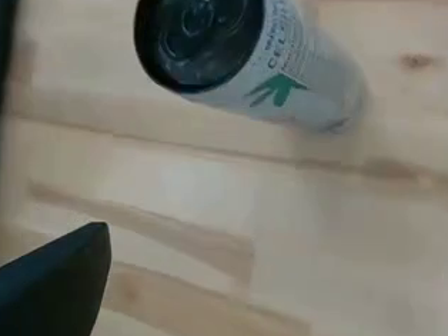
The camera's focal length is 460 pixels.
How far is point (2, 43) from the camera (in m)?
0.424
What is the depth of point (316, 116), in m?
0.232
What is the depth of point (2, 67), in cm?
42.7
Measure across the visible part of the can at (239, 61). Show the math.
True span ≈ 5.2 cm
Opposite edges: (199, 102), (295, 5)
Apparent span = √((295 - 199)² + (102 - 5)²) = 136 px
